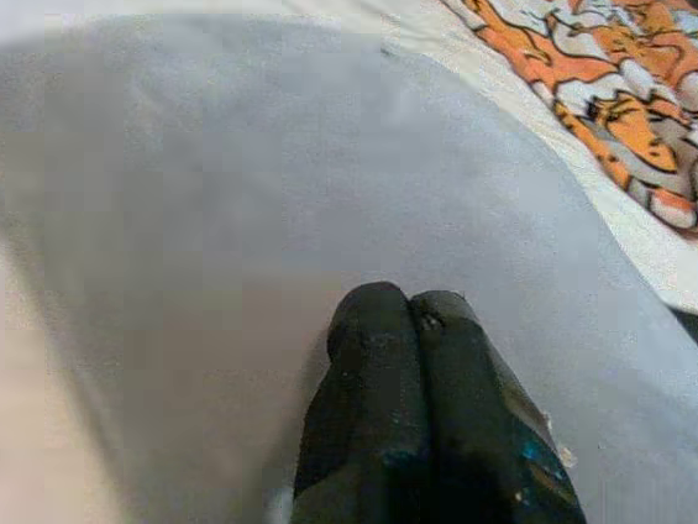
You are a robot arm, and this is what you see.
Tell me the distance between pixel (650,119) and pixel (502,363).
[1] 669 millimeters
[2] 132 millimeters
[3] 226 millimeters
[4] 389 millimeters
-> [1] 669 millimeters
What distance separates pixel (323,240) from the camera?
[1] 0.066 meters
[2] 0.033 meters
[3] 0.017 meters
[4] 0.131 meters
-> [4] 0.131 meters
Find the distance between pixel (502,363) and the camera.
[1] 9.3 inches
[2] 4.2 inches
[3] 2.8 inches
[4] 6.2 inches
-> [3] 2.8 inches
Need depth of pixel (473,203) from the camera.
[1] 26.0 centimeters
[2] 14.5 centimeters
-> [2] 14.5 centimeters
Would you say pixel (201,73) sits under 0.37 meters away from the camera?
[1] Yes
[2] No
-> [1] Yes
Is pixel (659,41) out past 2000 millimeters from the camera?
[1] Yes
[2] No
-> [2] No
